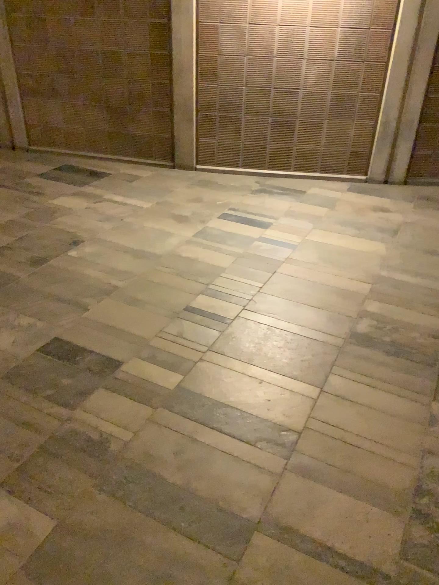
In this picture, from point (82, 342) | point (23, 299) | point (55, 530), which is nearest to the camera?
point (55, 530)

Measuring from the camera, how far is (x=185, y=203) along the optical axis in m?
4.18

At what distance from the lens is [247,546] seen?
1.61m

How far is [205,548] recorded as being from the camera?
62.9 inches

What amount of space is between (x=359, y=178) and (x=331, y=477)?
3.54 meters

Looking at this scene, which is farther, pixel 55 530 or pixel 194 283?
pixel 194 283

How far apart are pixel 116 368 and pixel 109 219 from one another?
1799mm

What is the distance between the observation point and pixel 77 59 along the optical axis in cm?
469

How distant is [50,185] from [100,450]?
3.18 m

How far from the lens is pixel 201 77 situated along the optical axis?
14.8ft

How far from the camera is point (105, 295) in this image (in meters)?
2.91

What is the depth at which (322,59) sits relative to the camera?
14.0 feet

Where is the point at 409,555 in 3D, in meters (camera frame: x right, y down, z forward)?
(0.62, 0.88, 1.59)

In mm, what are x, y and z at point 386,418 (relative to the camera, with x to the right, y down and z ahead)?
(727, 573, 2105)

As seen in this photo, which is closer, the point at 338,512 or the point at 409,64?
the point at 338,512

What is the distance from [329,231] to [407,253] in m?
0.61

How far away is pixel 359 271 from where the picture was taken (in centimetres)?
322

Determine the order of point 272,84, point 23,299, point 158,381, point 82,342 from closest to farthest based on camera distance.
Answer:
point 158,381, point 82,342, point 23,299, point 272,84

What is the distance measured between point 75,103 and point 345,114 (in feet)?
8.71

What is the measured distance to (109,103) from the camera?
15.8 ft

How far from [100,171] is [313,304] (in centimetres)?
287

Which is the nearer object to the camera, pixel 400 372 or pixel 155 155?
pixel 400 372

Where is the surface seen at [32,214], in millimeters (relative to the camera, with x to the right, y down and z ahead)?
(-1493, -571, 3887)
